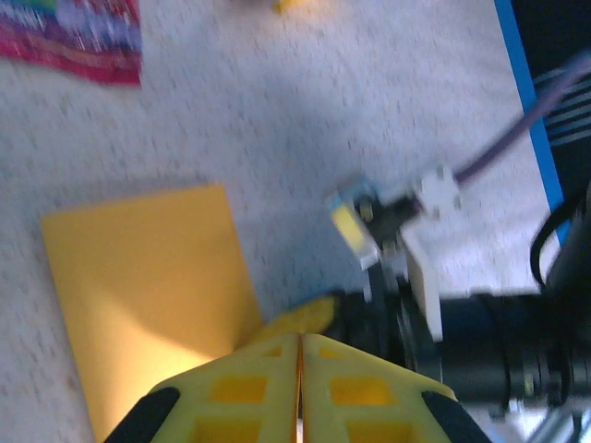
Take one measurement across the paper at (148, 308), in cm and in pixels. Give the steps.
Physical size: about 9.6 cm
Edges: (66, 330), (250, 282)
Size in pixels = sqrt((250 - 66)^2 + (330 - 282)^2) = 190 px
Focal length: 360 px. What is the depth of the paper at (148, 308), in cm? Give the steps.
Depth = focal length * physical size / size in pixels = 360 * 9.6 / 190 = 18.2 cm
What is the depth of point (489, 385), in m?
0.158
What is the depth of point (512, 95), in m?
0.520
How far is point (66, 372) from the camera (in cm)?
15.8
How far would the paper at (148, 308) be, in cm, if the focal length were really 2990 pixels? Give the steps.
Depth = focal length * physical size / size in pixels = 2990 * 9.6 / 190 = 151.1 cm
